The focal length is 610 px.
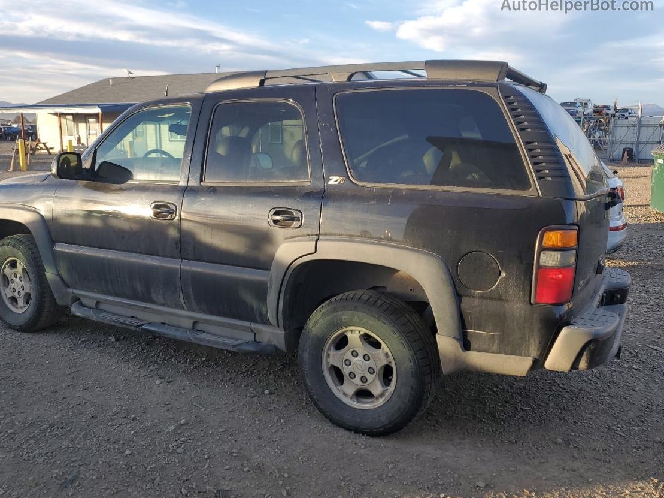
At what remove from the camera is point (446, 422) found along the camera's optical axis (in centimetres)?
358

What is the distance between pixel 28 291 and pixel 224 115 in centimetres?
229

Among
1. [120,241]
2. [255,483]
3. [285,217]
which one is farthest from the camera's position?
[120,241]

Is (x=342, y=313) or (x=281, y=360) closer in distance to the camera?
(x=342, y=313)

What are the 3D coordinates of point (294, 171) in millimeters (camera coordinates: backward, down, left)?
(-3551, -449, 220)

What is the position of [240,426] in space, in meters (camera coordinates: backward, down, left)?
(-3.47, 1.01, 0.52)

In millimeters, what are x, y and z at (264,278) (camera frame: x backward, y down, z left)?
(-3551, 170, 390)

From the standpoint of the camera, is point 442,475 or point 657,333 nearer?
point 442,475

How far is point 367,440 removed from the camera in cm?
334

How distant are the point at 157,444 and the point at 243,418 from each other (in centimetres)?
53

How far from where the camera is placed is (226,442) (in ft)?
10.8

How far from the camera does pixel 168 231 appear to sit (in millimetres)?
3897

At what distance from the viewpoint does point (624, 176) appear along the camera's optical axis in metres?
22.8

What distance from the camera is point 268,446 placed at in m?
3.26

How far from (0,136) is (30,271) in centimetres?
5752

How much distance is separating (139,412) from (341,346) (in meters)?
1.27

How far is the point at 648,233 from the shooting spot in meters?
10.2

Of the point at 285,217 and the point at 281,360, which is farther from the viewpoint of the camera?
the point at 281,360

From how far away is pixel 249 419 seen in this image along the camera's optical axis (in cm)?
355

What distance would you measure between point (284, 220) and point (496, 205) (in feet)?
3.83

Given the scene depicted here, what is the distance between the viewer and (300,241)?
3.37 meters

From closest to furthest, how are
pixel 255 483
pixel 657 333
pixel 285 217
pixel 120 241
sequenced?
pixel 255 483 < pixel 285 217 < pixel 120 241 < pixel 657 333

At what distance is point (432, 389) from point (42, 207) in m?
3.18
